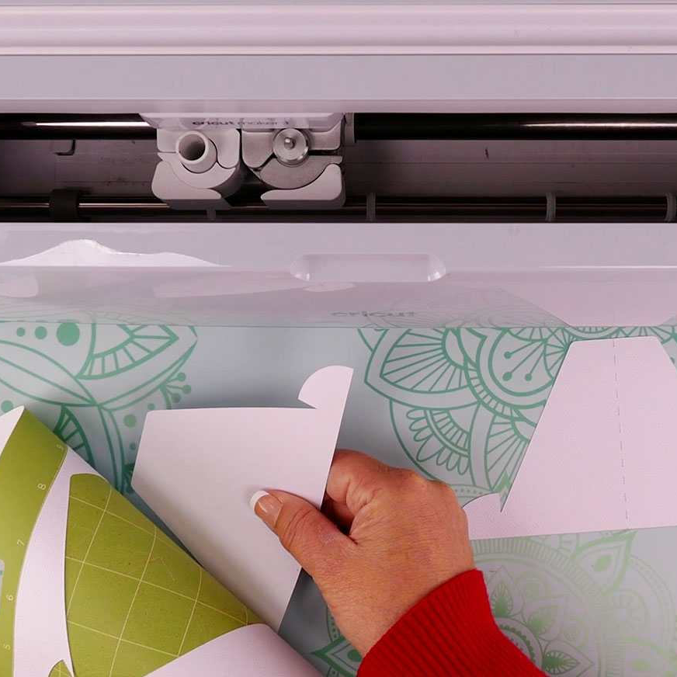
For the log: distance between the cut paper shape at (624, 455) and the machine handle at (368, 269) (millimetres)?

Around 198 mm, point to point.

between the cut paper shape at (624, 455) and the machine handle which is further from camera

Looks like the cut paper shape.

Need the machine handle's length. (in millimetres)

About 62 mm, I think.

